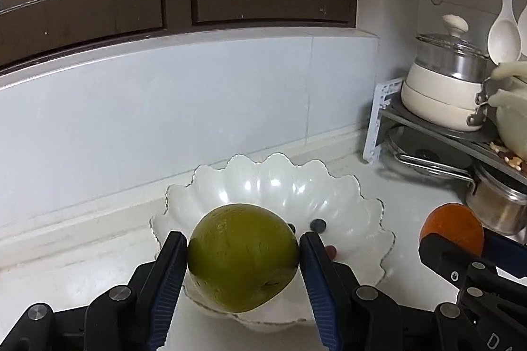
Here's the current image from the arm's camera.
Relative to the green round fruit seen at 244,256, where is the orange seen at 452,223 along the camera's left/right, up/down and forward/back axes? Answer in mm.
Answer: Right 118 millimetres / up 0 millimetres / forward 28 millimetres
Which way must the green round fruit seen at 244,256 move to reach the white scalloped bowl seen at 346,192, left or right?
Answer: Right
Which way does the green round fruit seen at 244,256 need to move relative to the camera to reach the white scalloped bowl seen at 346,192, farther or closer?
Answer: Farther
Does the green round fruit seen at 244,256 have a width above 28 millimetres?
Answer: Yes
